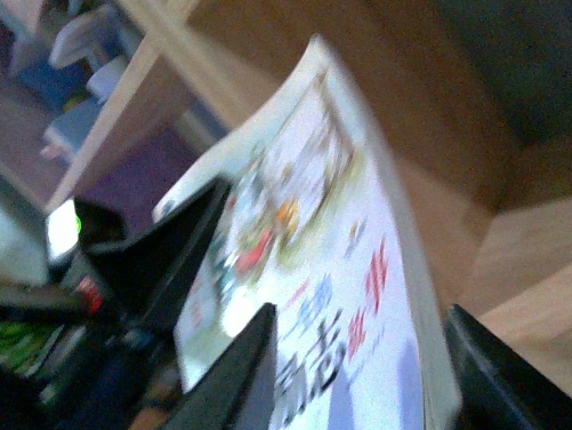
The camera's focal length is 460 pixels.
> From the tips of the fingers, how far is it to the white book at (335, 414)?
Something like 0.033 metres.
